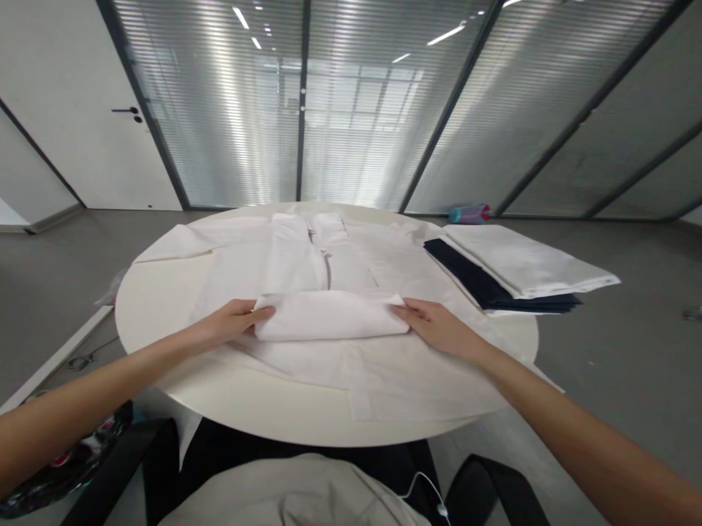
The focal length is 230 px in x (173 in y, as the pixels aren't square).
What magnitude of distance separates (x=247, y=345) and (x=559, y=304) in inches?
19.42

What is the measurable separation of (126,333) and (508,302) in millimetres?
594

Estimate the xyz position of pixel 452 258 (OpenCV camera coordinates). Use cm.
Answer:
(19.5, -1.3, 50.9)

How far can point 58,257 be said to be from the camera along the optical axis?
1455 millimetres

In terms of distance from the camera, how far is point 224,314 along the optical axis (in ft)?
0.874

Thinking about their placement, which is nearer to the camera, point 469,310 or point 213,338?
point 213,338

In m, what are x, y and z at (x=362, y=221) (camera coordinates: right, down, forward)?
(0.026, -0.156, 0.680)

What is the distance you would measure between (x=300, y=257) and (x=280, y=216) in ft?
0.699

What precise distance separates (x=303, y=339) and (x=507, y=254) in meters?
0.392

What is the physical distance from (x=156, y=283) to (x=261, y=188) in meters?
5.414

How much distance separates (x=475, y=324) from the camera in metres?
0.418

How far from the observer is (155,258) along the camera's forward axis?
1.382 feet

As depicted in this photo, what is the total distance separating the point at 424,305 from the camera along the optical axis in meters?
0.341

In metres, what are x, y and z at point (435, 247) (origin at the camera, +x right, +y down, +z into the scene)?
(0.178, -0.044, 0.551)

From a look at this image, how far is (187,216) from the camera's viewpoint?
206.5 cm

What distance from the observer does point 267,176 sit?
16.535ft

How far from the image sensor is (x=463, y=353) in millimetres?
312

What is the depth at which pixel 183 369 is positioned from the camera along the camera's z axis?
10.33 inches

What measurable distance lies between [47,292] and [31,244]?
733 mm

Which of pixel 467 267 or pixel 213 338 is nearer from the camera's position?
pixel 213 338
